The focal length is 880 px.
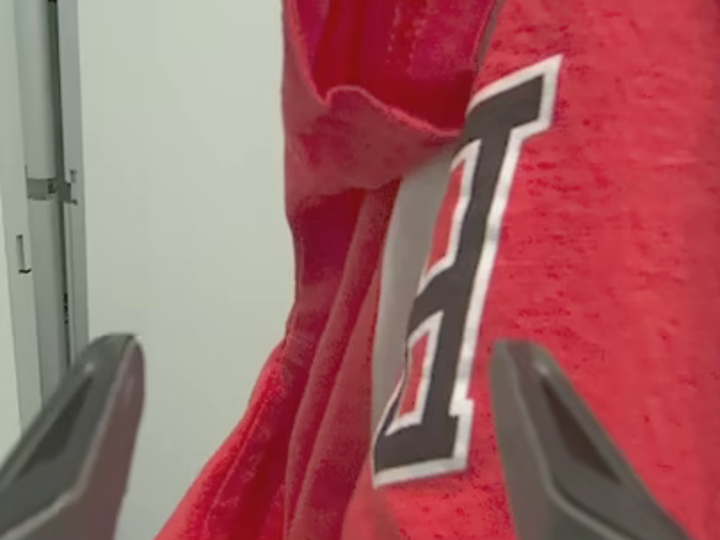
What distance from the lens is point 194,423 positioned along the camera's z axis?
0.882m

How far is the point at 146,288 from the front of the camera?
0.900m

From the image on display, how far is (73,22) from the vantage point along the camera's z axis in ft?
2.853

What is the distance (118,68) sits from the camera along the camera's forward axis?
86.0 centimetres

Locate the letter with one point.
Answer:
[456,295]

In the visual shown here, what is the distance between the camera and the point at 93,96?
2.897ft

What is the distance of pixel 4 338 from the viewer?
81.0 cm

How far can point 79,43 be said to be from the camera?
0.877 m
